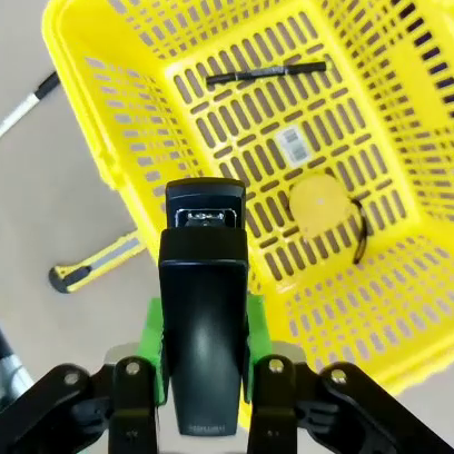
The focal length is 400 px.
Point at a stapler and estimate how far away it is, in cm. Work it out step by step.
Pixel: (204, 276)
Opposite edges: (163, 308), (246, 306)
Apparent size = sqrt((246 - 163)**2 + (308 - 306)**2) = 83 px
Actual size ~ 2.5 cm
Distance from the camera = focal length * actual size / apparent size = 400 * 2.5 / 83 = 12.0 cm
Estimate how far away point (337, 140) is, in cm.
40.3
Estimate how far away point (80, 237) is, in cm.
45.9
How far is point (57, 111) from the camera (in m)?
0.45
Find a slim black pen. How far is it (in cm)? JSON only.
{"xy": [268, 73], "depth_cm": 39.6}
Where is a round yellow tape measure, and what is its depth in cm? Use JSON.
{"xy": [321, 205], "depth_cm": 39.1}
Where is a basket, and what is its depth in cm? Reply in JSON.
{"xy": [137, 126], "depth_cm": 30.1}
